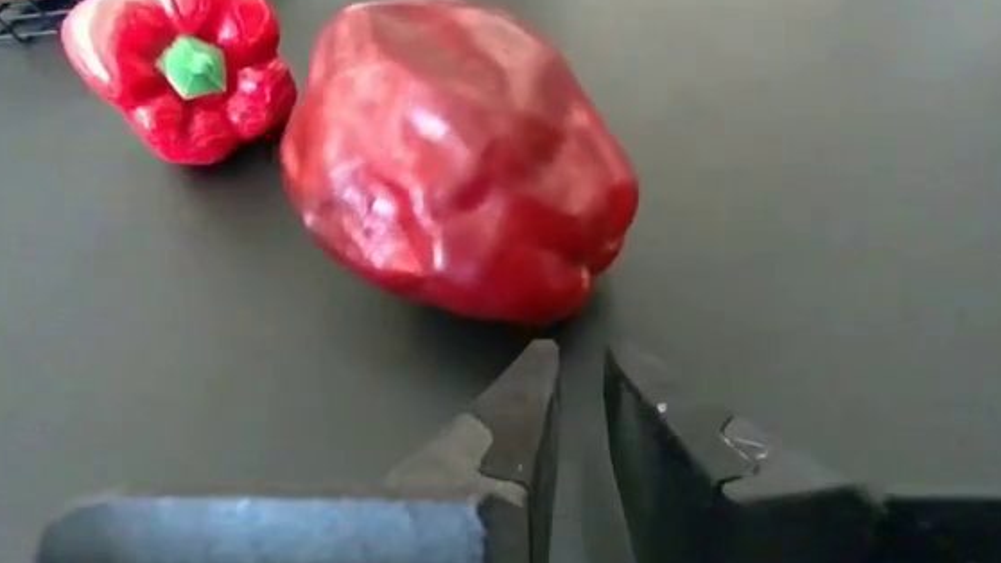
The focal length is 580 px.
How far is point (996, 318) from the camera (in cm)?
14.1
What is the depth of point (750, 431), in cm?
6.9
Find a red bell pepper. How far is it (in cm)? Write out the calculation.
Location: (185, 58)
Opposite edges: (110, 103), (271, 12)
Apparent span = √((271 - 110)² + (103 - 12)²) = 185 px
Actual span ≈ 5.7 cm
Distance = focal length × actual span / apparent span = 580 × 5.7 / 185 = 17.9 cm
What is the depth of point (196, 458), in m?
0.136
